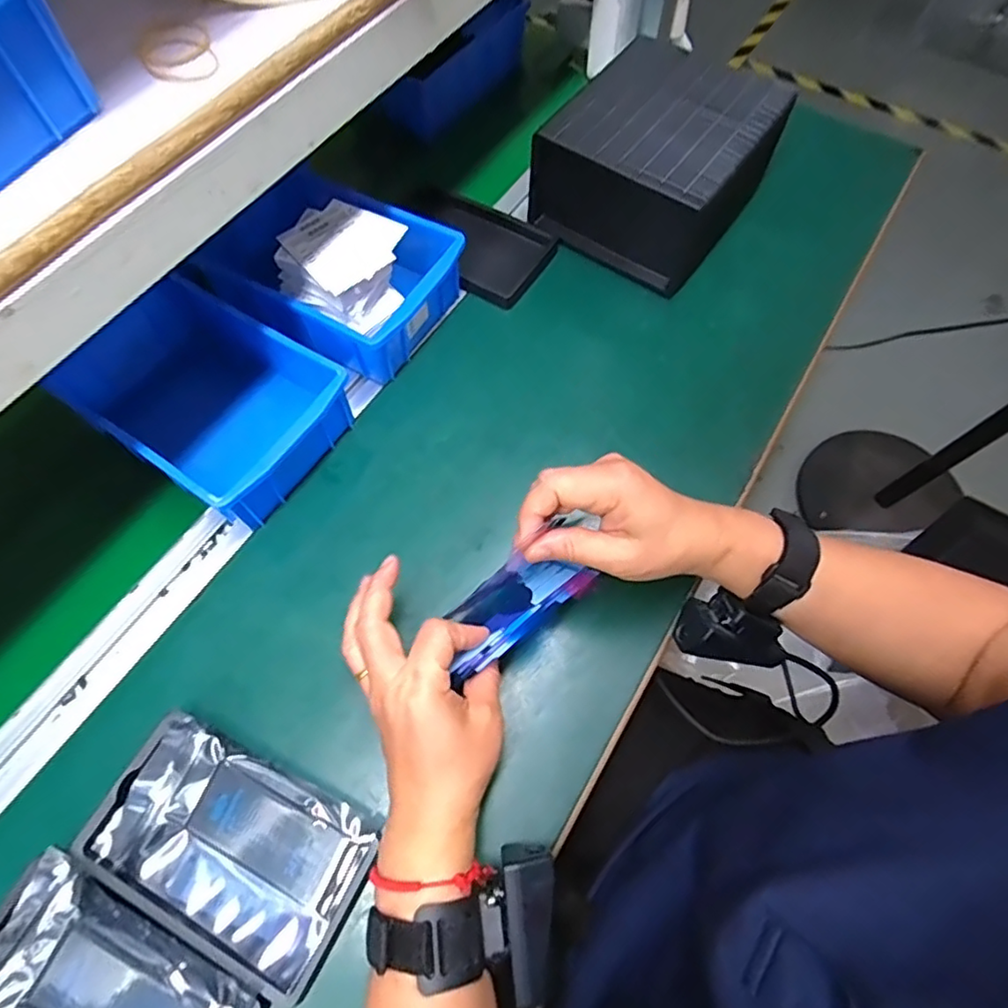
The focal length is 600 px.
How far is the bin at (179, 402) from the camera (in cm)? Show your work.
Endpoints: (110, 322), (315, 466)
Physical size ≈ 19.4 cm
Apparent size = sqrt((315 - 110)^2 + (466 - 322)^2) = 251 px
Distance from the camera = focal length * physical size / apparent size = 600 * 19.4 / 251 = 46.4 cm
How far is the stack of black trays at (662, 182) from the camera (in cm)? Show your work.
Endpoints: (701, 57), (596, 260)
Physical size ≈ 21.3 cm
Apparent size = sqrt((701 - 596)^2 + (260 - 57)^2) = 229 px
Distance from the camera = focal length * physical size / apparent size = 600 * 21.3 / 229 = 55.8 cm
